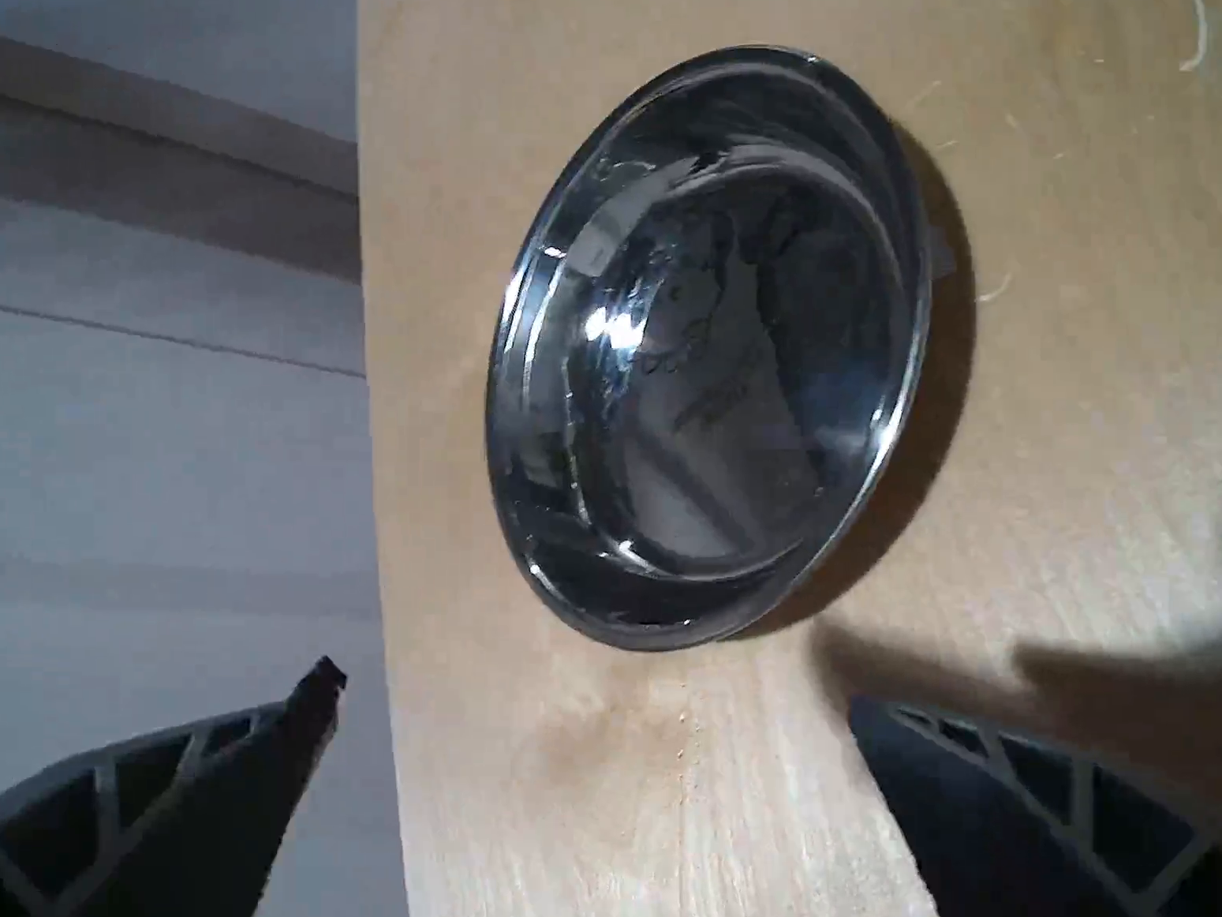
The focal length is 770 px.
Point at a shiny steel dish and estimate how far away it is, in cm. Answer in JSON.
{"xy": [719, 295], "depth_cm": 28.3}
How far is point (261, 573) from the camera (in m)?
1.395
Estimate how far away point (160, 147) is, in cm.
187.0
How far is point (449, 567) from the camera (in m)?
0.418
